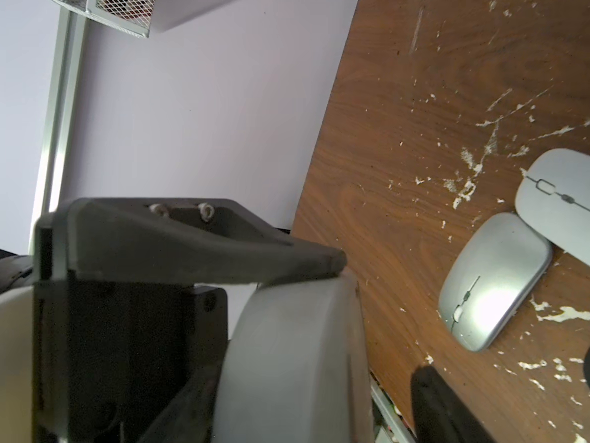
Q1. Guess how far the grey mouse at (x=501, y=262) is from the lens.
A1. About 0.255 metres.

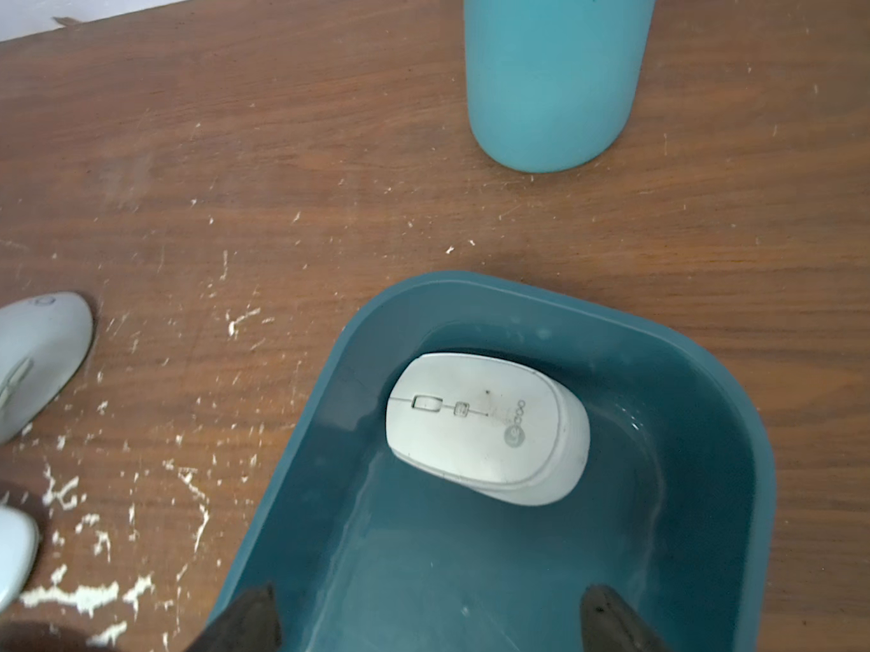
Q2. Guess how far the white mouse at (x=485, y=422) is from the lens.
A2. About 0.191 metres.

